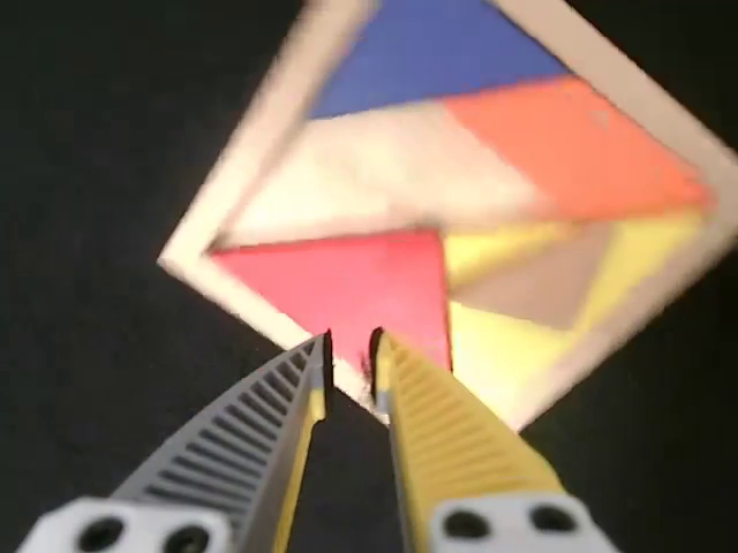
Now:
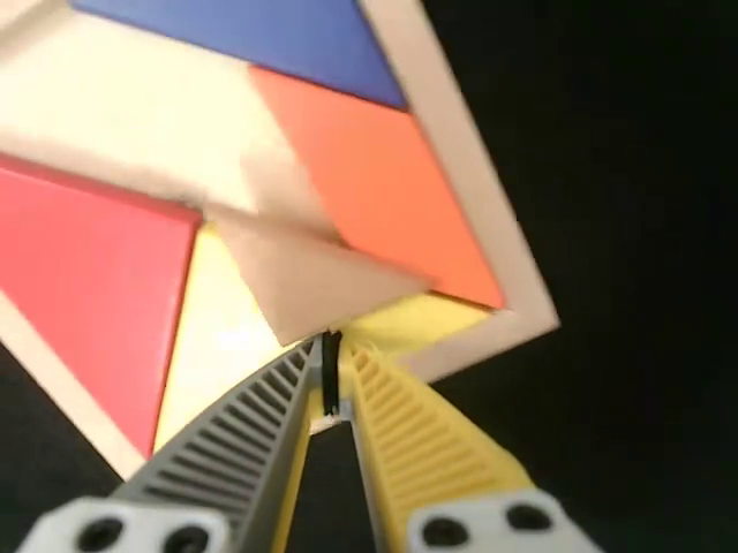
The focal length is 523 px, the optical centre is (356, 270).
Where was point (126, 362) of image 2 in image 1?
hidden
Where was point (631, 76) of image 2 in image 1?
out of view
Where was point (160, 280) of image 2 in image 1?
[431, 286]
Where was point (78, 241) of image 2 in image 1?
[365, 280]
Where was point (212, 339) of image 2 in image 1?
[480, 320]
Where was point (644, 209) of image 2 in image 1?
out of view
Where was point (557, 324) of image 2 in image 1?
out of view
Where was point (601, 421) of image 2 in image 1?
out of view
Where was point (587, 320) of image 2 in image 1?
out of view
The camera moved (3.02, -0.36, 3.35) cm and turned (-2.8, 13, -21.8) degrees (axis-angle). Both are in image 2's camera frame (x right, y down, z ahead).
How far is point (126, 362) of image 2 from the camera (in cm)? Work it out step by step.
Match in image 1: hidden, so can't triangulate
Depth ≈ 12.7 cm
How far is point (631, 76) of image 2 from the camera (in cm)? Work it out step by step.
Match in image 1: out of view, so can't triangulate
Depth ≈ 10.9 cm
